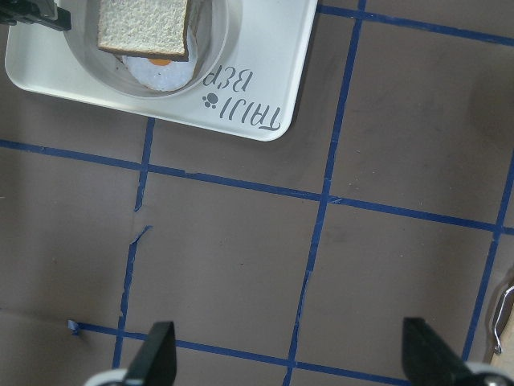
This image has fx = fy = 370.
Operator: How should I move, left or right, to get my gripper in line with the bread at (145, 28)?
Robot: Left
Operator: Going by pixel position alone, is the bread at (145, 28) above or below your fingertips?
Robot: Above
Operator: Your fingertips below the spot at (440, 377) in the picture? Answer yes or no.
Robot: No
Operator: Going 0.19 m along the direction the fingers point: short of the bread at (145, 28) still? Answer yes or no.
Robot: Yes
